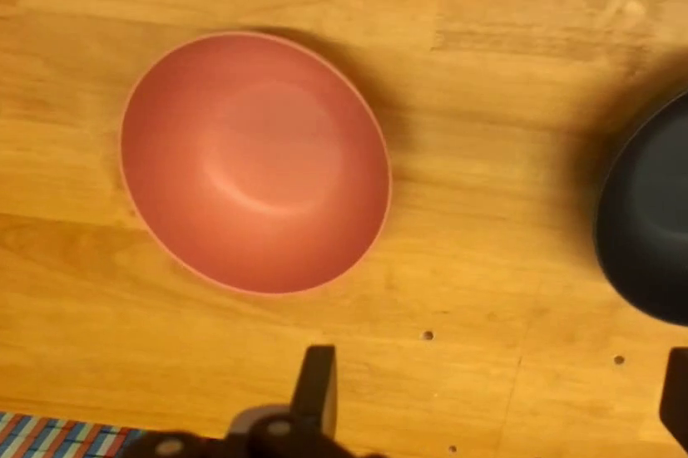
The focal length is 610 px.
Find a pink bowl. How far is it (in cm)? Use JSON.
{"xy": [254, 160], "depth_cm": 44.5}
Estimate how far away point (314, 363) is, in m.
0.143
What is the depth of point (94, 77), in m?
0.422
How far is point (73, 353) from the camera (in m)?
0.559
